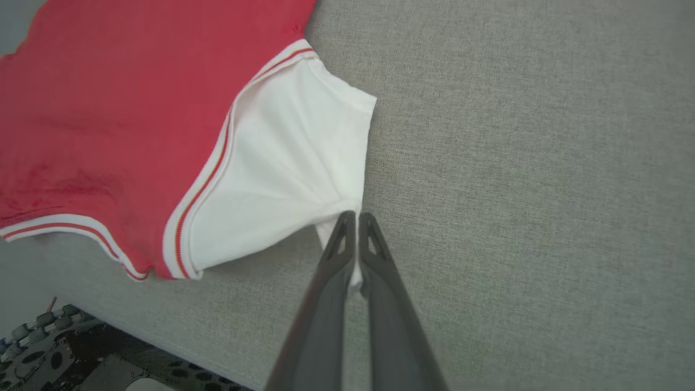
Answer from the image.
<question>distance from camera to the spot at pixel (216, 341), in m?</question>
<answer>about 0.170 m</answer>
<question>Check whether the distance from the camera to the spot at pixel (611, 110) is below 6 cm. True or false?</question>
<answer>false</answer>
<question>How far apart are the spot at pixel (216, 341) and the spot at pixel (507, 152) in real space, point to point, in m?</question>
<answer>about 0.217 m</answer>
